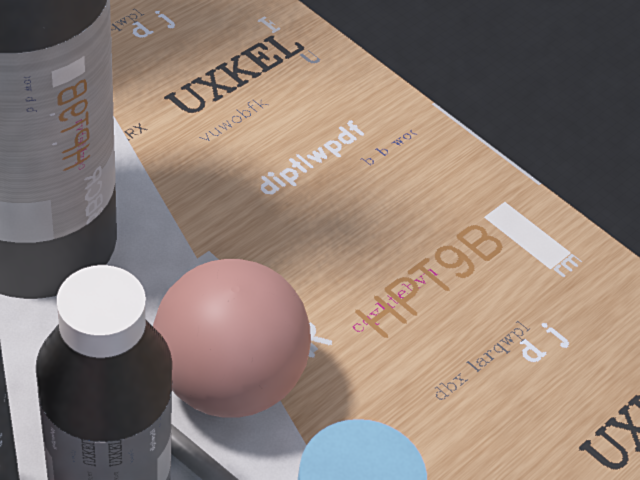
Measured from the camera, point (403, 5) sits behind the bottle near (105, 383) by 156.1 cm.
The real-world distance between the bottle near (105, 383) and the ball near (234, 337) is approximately 8.2 cm.
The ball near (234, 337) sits 55.9 cm from the camera.
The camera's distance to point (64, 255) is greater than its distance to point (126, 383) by 12.9 cm.
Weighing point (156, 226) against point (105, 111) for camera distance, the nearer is point (105, 111).
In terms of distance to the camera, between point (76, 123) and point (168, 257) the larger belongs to point (168, 257).
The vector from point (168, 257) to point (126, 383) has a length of 17.4 cm.
